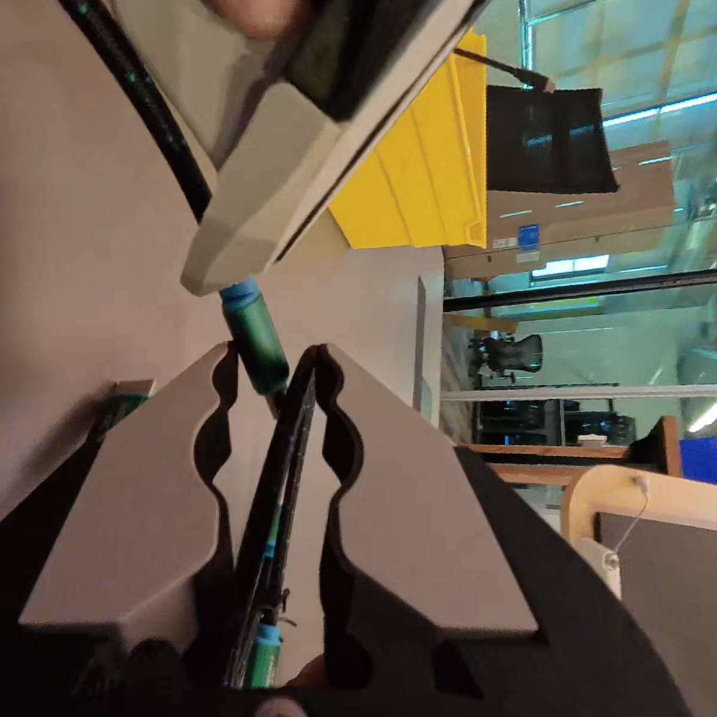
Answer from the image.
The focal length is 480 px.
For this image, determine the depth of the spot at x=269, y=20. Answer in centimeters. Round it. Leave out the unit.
9
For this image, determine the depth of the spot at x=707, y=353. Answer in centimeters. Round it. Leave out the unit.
524
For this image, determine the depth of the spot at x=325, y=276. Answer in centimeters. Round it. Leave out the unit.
36
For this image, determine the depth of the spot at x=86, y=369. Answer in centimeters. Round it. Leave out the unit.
15
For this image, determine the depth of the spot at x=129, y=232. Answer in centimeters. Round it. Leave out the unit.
17
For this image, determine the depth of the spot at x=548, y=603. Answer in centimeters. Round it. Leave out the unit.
7
